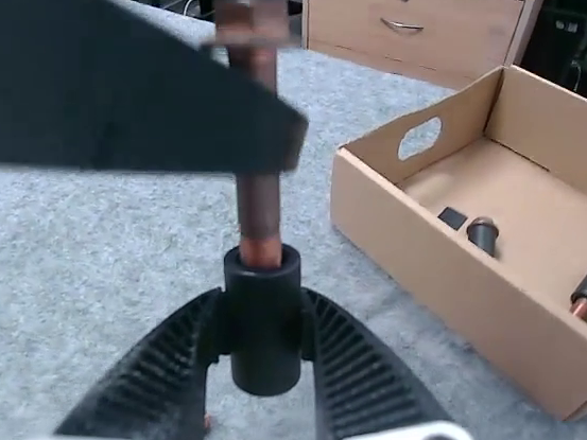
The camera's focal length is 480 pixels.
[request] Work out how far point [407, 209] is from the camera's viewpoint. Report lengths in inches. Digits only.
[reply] 11.1
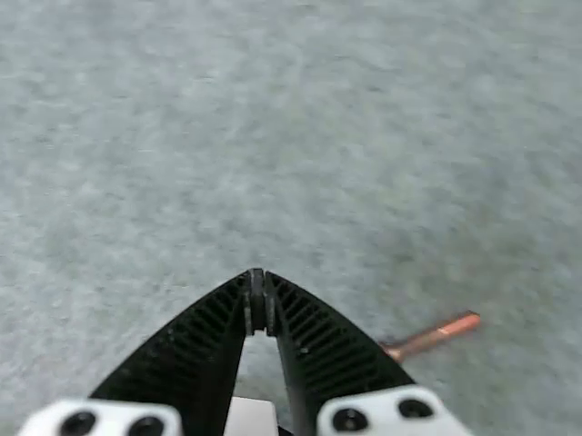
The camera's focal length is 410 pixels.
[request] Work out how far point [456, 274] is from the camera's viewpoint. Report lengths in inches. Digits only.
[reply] 10.3
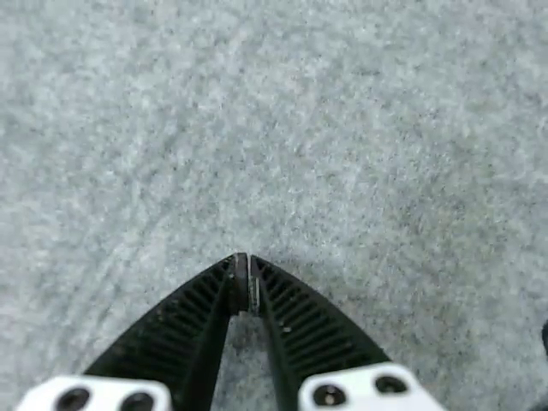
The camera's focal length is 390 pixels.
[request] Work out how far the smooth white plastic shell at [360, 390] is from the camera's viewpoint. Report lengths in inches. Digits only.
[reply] 2.8
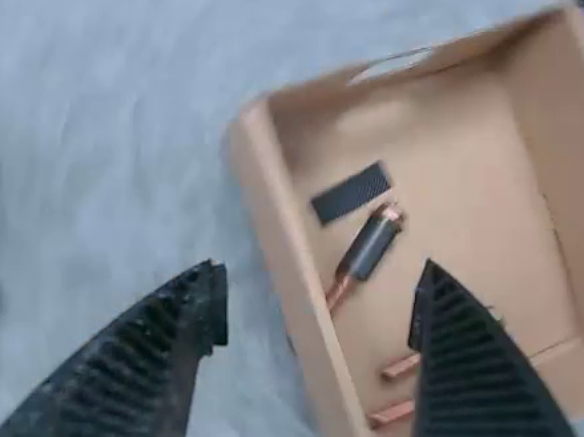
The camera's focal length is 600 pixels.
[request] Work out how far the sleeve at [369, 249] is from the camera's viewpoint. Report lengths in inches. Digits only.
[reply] 12.9
